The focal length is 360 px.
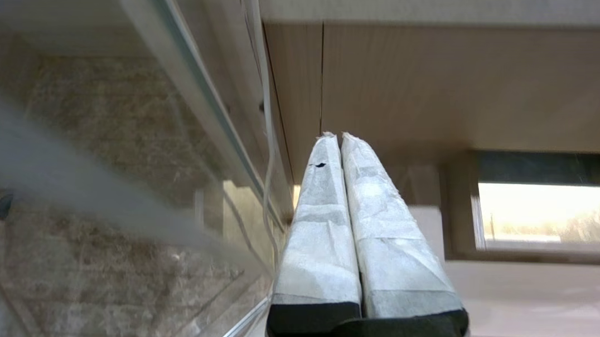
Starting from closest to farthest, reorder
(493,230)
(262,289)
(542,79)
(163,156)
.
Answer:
1. (542,79)
2. (493,230)
3. (262,289)
4. (163,156)

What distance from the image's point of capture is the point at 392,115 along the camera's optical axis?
1.658 ft

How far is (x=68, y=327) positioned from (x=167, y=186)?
1.360ft

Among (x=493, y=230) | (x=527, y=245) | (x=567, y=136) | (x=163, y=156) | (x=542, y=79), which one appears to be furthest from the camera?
(x=163, y=156)

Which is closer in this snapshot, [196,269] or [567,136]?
[567,136]

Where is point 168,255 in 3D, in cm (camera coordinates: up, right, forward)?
(-23.2, -35.2, 95.4)

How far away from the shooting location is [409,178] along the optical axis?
79.6 centimetres

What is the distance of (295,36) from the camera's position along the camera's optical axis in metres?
0.35

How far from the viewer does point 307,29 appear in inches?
13.35

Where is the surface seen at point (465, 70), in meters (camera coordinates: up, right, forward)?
(0.108, 0.181, 0.394)

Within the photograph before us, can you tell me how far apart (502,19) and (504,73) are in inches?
4.60

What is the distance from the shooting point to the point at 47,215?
38.74 inches

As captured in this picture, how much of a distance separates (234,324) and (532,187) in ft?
2.60

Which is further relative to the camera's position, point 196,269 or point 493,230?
point 196,269

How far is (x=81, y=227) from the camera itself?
974mm

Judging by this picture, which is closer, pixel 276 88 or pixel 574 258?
pixel 276 88

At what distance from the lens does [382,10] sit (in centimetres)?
28.6

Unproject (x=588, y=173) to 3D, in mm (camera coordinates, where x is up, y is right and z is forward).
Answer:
(-12, 686, 850)

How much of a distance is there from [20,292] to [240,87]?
94.7 centimetres

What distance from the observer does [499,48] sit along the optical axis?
355mm

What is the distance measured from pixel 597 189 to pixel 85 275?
1.28 meters

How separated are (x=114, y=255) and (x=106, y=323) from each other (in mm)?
165

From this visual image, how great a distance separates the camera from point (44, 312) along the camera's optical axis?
91.0cm
